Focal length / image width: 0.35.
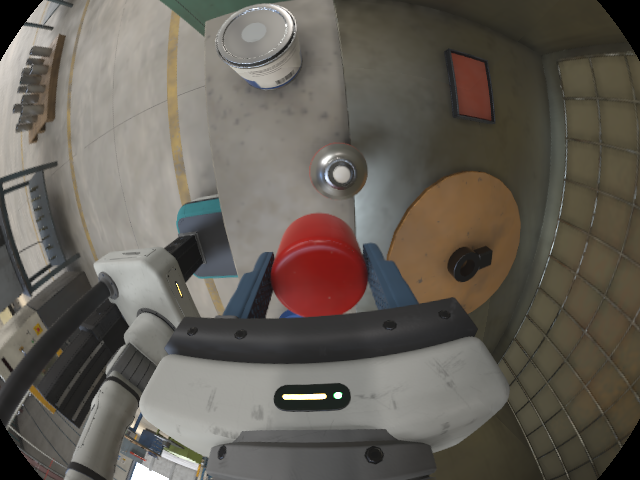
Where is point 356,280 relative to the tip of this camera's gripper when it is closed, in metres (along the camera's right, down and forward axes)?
(0.024, 0.011, -0.027)

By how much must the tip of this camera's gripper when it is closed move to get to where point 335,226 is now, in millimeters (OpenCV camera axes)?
(11, -24, -14)

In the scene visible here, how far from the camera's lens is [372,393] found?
4.4 centimetres

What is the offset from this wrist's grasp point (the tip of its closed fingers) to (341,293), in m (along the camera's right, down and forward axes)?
(0.015, 0.020, -0.023)

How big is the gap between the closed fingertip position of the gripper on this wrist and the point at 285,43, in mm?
253

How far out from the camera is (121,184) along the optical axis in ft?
3.673

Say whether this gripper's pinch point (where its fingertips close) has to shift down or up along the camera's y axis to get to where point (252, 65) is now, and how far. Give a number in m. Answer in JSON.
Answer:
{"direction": "up", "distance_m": 0.230}

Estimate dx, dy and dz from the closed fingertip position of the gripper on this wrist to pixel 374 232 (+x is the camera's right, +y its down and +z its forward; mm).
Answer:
(102, -28, 238)

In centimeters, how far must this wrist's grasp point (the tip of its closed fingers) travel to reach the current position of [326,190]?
8.9

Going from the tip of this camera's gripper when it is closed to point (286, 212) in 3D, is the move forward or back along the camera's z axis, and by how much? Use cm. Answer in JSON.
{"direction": "forward", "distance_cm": 23.2}

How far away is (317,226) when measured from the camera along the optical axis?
0.144m

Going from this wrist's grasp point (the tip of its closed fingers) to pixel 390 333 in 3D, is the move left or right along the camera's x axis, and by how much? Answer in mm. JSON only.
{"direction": "right", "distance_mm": 23}

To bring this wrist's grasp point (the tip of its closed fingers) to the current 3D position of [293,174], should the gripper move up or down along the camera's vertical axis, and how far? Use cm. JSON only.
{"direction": "up", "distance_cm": 12.8}

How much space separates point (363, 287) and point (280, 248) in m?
0.060

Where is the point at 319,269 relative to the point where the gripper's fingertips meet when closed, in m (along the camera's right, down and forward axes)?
(0.000, 0.003, -0.030)

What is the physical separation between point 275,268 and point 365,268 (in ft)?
0.183

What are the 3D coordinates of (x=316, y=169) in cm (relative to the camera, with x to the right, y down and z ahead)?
(-0.4, -7.1, 21.5)

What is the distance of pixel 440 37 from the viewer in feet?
0.814

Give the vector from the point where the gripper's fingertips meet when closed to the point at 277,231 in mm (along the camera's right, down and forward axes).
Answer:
(-79, -30, 246)

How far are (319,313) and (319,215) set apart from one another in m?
0.072
